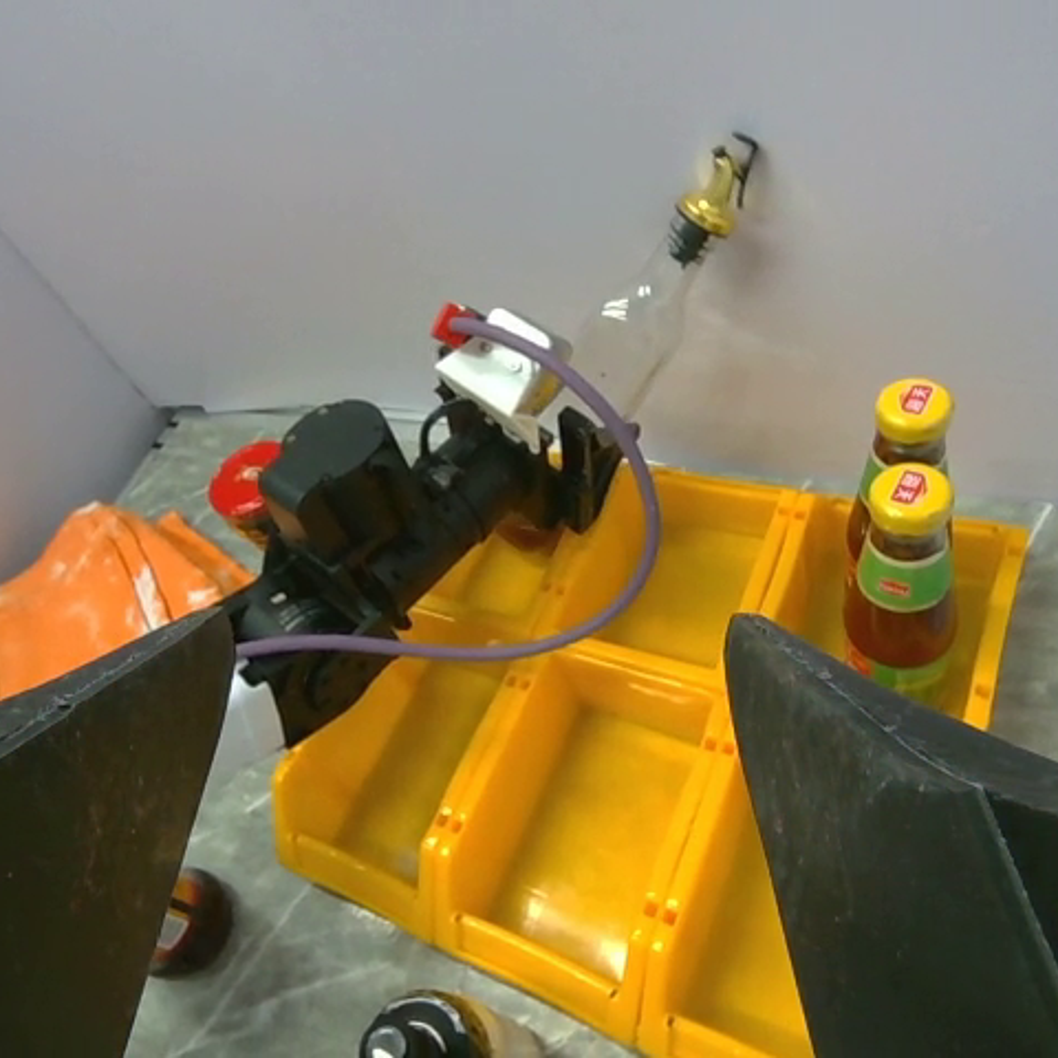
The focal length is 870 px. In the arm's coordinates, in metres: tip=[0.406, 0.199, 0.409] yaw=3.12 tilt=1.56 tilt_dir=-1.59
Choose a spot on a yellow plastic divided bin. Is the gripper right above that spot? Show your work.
Yellow plastic divided bin: at (719, 986)
Going straight down, the gripper lands at: (738, 1023)
Offset right in the picture ≈ -0.007 m
Offset up in the picture ≈ 0.017 m
Picture right, in the arm's axes = (cos(yaw), sin(yaw)) = (cos(3.12), sin(3.12)) = (-1.000, 0.022)
Picture up, in the arm's axes = (-sin(yaw), cos(yaw)) = (-0.022, -1.000)
Move = offset right · picture right + offset up · picture up = -0.007 · (-1.000, 0.022) + 0.017 · (-0.022, -1.000) = (0.007, -0.017) m
Target = tip + move = (0.406, 0.199) + (0.007, -0.017) = (0.413, 0.182) m
Length of the move = √(0.007² + (-0.017)²) = 0.018 m
Lined up (within 0.02 m)? 0.018 < 0.02, so yes
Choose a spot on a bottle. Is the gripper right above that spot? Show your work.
Bottle: at (900, 607)
Going straight down, the gripper lands at: (738, 1023)
Offset right in the picture ≈ 0.113 m
Offset up in the picture ≈ 0.144 m
Picture right, in the arm's axes = (cos(yaw), sin(yaw)) = (cos(3.12), sin(3.12)) = (-1.000, 0.022)
Picture up, in the arm's axes = (-sin(yaw), cos(yaw)) = (-0.022, -1.000)
Move = offset right · picture right + offset up · picture up = 0.113 · (-1.000, 0.022) + 0.144 · (-0.022, -1.000) = (-0.116, -0.142) m
Target = tip + move = (0.406, 0.199) + (-0.116, -0.142) = (0.290, 0.057) m
Length of the move = √((-0.116)² + (-0.142)²) = 0.183 m
Lined up (within 0.02 m)? 0.183 ≥ 0.02, so no
